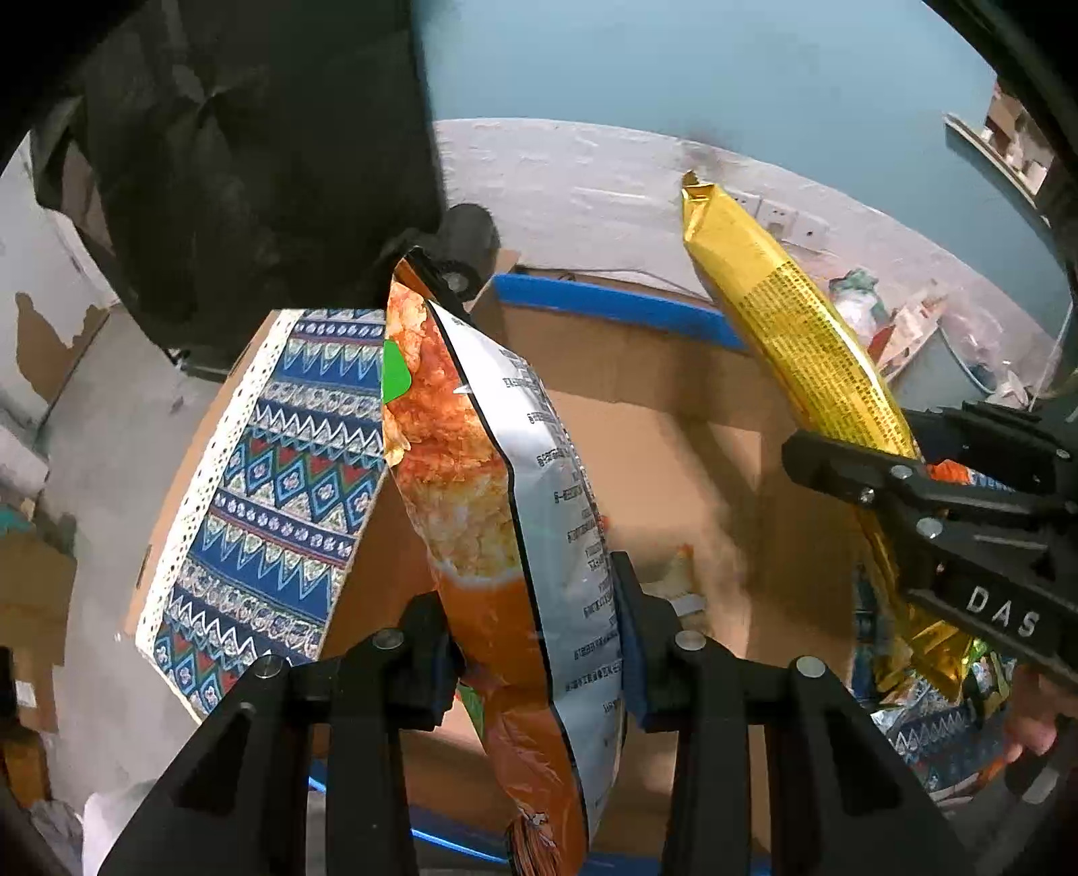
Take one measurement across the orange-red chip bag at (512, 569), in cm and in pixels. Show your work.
Physical size ≈ 3.7 cm
Edge pixels: (439, 592), (603, 541)
Size in the image = sqrt((603 - 439)^2 + (592 - 541)^2) = 172 px
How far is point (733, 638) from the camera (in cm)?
23.4
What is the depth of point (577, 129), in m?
0.600
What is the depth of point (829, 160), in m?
0.482
